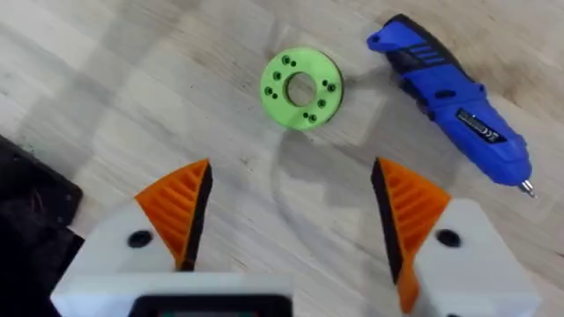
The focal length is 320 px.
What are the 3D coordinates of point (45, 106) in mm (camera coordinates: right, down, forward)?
(-332, -64, 443)

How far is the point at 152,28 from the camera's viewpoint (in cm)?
39.1

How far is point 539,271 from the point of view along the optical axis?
0.357 meters

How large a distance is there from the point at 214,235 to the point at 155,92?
201mm

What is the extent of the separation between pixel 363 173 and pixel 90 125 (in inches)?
14.34

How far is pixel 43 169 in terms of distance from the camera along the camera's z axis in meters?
0.454

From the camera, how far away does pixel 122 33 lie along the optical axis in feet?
1.311

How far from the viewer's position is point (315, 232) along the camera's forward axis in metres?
0.401

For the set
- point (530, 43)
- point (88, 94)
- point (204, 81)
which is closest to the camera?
point (530, 43)

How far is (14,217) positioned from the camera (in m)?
0.451

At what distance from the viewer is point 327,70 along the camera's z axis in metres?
0.340

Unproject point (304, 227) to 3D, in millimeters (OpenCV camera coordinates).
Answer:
(23, 93, 403)

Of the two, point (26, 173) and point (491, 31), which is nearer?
point (491, 31)

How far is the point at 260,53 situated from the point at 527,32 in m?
0.272

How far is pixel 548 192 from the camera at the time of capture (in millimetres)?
340

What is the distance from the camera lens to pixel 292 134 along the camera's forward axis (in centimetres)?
38.2

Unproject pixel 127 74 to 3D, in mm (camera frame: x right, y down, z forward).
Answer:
(-202, -101, 409)

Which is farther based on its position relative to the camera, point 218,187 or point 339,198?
point 218,187

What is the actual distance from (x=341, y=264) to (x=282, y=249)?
0.076 metres

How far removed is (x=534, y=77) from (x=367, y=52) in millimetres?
166

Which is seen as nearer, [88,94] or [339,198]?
[339,198]

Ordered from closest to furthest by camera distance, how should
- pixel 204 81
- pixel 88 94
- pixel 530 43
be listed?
pixel 530 43
pixel 204 81
pixel 88 94

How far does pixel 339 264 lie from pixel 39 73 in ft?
1.547
